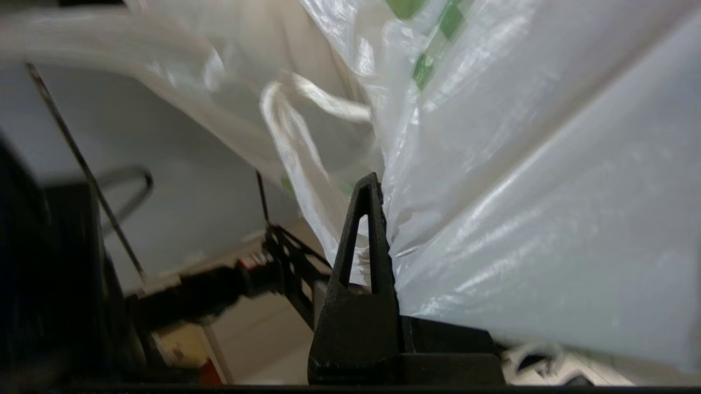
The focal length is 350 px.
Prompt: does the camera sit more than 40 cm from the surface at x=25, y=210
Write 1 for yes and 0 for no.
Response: 0

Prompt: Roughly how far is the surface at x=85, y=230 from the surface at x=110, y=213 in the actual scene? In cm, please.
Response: Close to 79.1 cm.

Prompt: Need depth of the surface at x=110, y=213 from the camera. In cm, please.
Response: 84.6 cm.

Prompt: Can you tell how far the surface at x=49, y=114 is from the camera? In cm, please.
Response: Depth: 68.4 cm.

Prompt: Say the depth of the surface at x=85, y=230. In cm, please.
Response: I'd estimate 18.7 cm.

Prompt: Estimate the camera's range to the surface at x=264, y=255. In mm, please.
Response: Looks like 695 mm.

